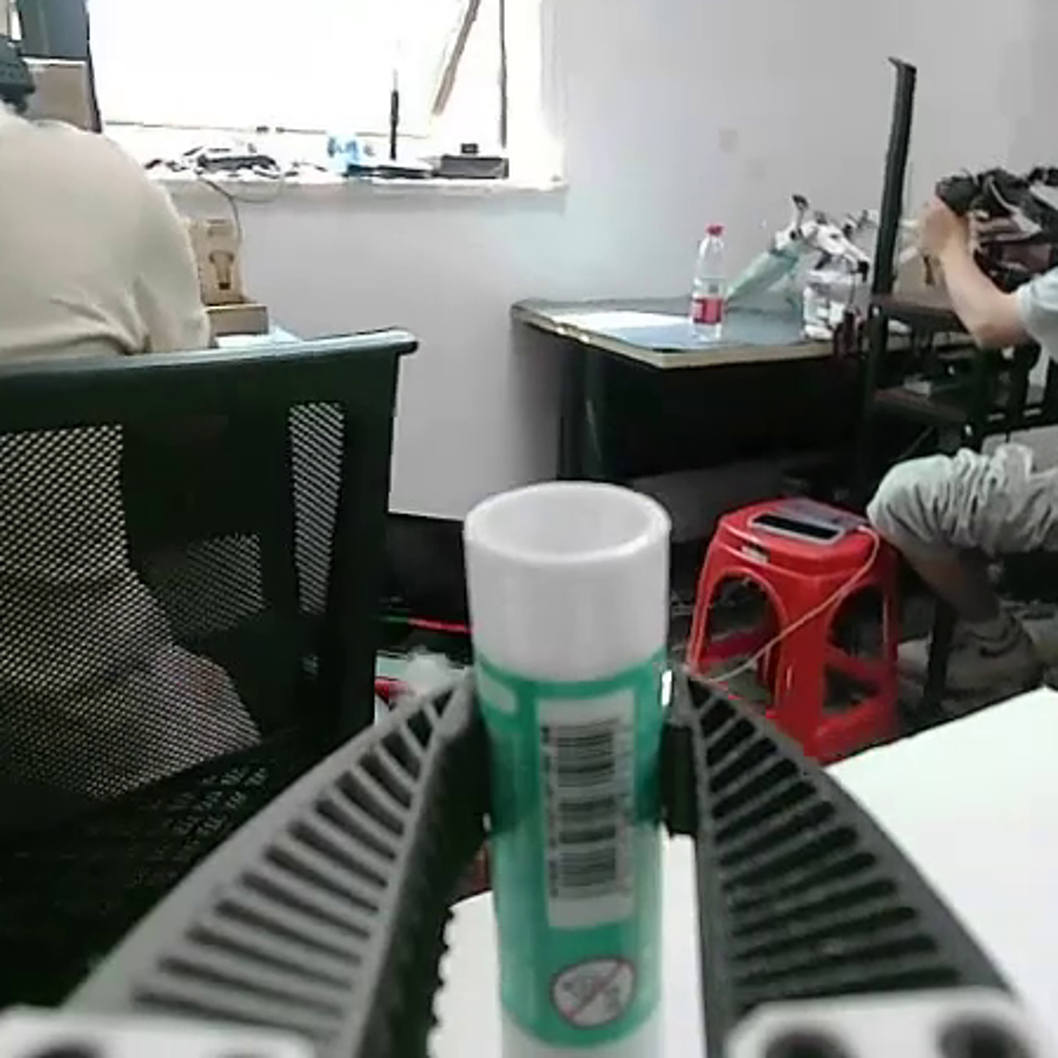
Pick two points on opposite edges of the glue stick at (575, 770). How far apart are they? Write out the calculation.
True size ≈ 1.8 cm
Opposite edges: (493, 770), (658, 770)
Size in the image = 658 − 493 = 165 px
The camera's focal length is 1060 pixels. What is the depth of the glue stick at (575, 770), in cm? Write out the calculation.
Distance from the camera = focal length × true size / size in the image = 1060 × 1.8 / 165 = 11.6 cm
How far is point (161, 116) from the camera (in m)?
2.149
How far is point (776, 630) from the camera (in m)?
2.082
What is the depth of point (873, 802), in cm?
58.2
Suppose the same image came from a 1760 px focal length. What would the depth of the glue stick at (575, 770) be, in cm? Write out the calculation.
Distance from the camera = focal length × true size / size in the image = 1760 × 1.8 / 165 = 19.2 cm
